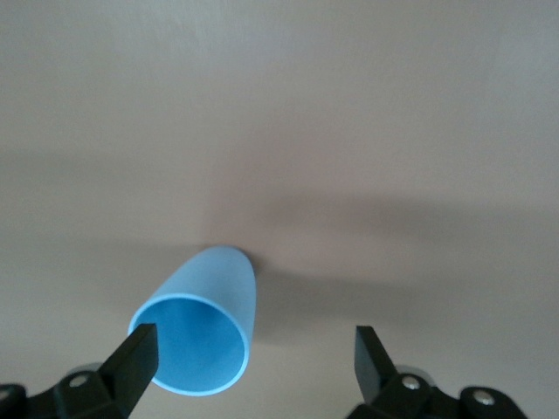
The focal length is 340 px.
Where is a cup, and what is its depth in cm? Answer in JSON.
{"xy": [196, 349], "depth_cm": 24.7}
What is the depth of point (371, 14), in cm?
23.9
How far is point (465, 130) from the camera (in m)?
0.259
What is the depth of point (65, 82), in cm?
26.7
